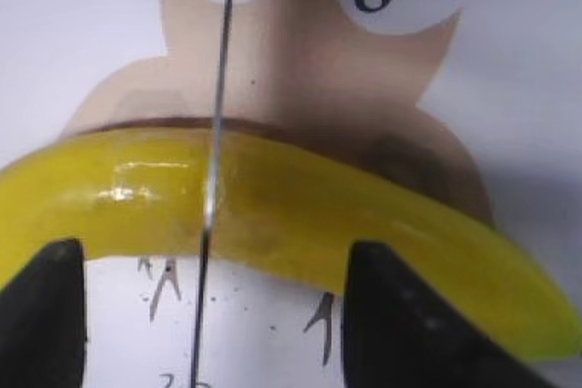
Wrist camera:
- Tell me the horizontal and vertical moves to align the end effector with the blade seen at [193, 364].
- About 0.4 centimeters left and 7.9 centimeters down.
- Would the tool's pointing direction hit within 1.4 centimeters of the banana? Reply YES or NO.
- NO
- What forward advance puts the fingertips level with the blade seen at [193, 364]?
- The blade seen at [193, 364] is 8.0 centimeters ahead.
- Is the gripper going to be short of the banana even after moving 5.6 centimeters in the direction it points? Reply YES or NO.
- YES
